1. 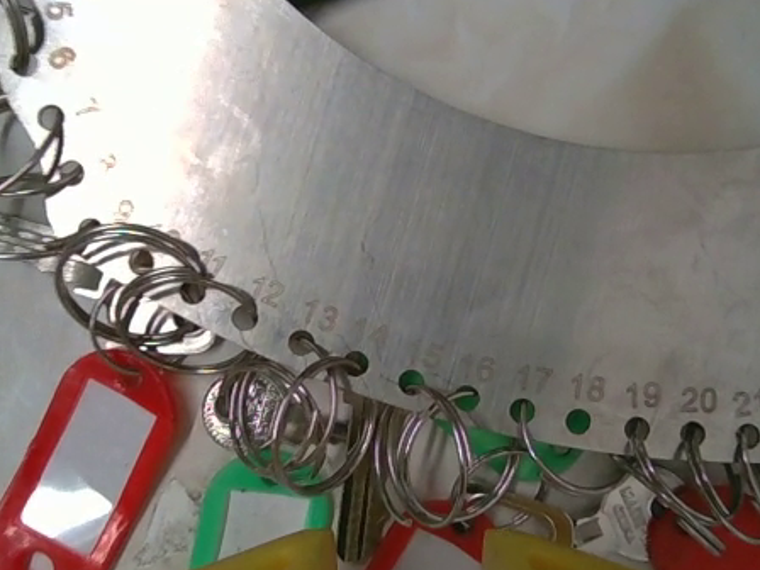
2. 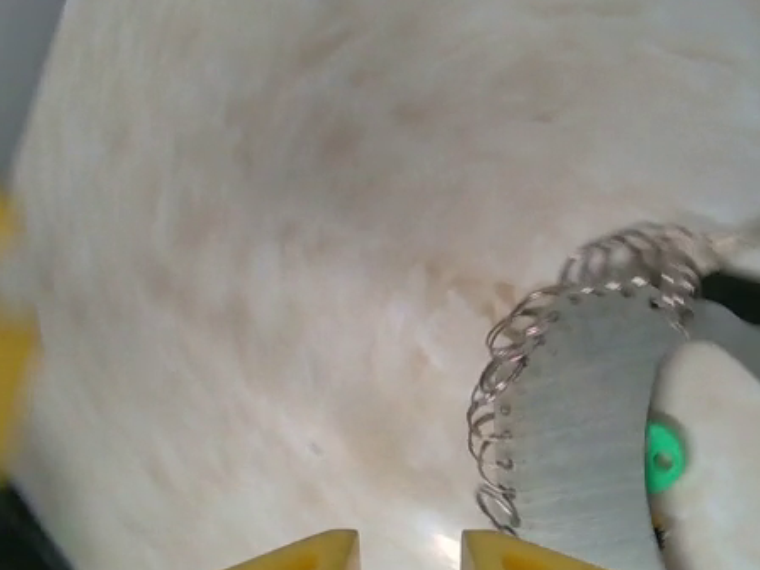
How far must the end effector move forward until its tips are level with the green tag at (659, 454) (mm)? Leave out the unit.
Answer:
107
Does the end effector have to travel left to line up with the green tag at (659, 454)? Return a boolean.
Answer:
False
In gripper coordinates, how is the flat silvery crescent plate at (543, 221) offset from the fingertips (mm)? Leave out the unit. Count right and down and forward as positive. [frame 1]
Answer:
(+24, -35, +46)
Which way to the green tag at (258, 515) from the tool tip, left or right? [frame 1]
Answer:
left
